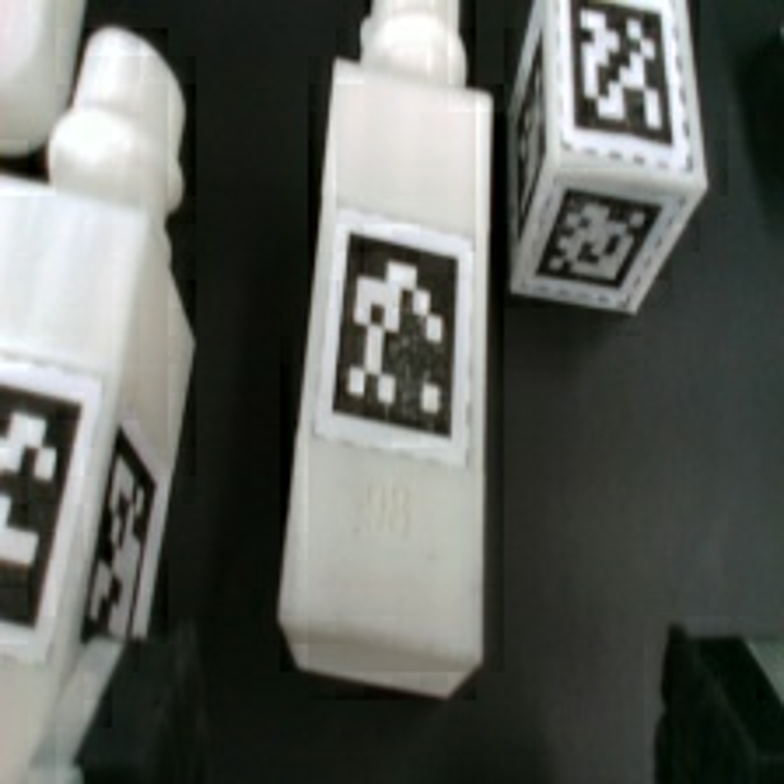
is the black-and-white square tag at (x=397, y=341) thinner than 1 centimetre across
No.
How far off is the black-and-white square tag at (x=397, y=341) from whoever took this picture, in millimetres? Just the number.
94
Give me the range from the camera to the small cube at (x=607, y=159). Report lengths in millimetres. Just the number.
107
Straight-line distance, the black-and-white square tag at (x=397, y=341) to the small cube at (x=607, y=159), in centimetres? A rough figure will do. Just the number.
5
